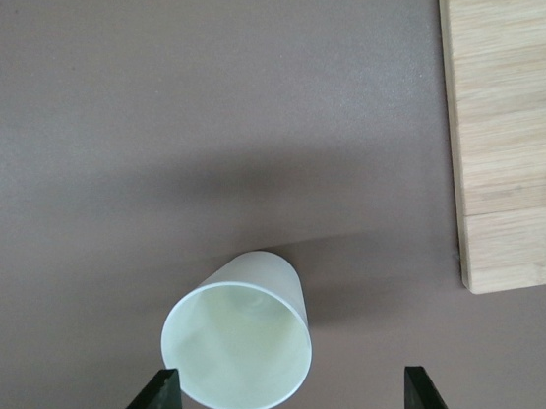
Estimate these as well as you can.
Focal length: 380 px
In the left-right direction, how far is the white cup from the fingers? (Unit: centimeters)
4.2 centimetres to the left
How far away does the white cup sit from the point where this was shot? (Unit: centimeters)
24.8 centimetres
